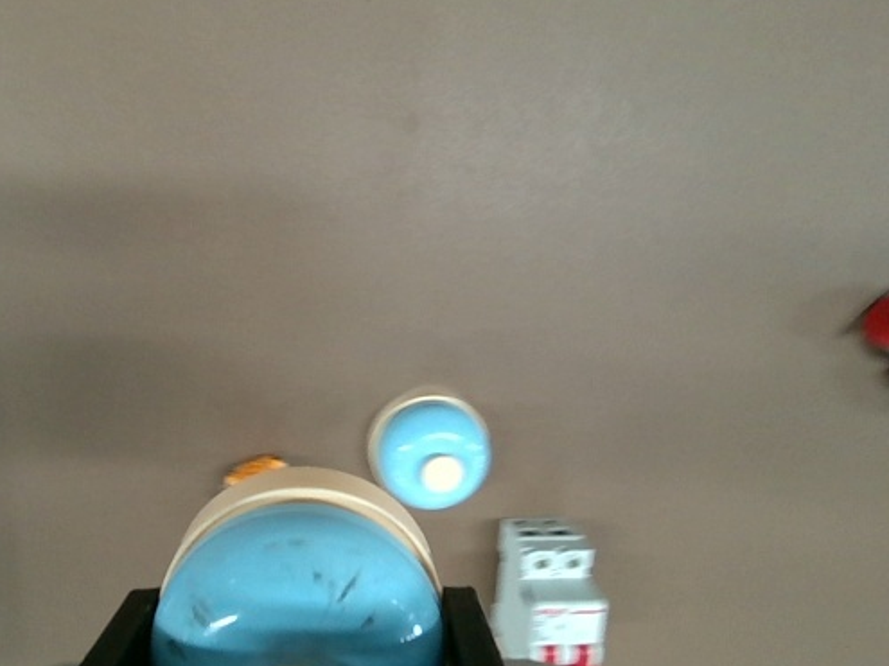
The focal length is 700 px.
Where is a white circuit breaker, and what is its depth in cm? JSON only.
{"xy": [550, 598], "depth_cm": 35.4}
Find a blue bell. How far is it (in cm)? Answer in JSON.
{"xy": [300, 639], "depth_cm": 12.0}
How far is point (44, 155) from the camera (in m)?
0.34
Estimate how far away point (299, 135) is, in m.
0.34
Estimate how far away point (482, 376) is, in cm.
38.3
